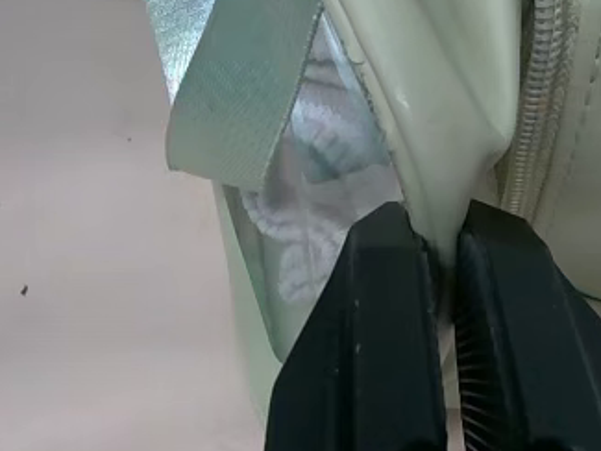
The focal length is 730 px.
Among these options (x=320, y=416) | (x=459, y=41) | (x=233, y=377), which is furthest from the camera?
(x=233, y=377)

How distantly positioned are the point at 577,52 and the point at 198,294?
156 millimetres

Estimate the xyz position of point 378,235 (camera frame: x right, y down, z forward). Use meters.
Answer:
(0.009, 0.001, 0.080)

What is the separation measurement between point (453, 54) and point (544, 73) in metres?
0.01

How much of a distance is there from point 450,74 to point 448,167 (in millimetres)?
11

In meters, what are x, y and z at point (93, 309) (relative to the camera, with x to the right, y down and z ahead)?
(-0.061, 0.024, 0.224)

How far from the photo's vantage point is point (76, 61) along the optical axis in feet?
0.85

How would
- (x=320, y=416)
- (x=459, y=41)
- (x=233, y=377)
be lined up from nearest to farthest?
(x=320, y=416), (x=459, y=41), (x=233, y=377)

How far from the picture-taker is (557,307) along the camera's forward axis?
70 mm

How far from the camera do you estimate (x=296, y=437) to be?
64 millimetres

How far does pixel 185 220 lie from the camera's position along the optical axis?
0.23 metres

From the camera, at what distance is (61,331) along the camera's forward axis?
0.726ft

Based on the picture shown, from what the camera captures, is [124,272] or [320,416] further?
[124,272]

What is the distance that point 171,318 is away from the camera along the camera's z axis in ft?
0.73

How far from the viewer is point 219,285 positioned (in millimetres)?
227

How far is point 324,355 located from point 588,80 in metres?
0.05

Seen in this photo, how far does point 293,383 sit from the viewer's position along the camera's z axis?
69mm

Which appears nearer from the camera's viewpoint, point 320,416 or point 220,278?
point 320,416

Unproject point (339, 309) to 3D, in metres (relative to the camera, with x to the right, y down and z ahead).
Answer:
(0.004, 0.008, 0.074)

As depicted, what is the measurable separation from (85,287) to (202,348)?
40 millimetres

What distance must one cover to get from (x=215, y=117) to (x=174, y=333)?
0.312 feet

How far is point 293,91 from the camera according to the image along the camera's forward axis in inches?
4.64

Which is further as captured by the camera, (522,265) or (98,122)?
(98,122)
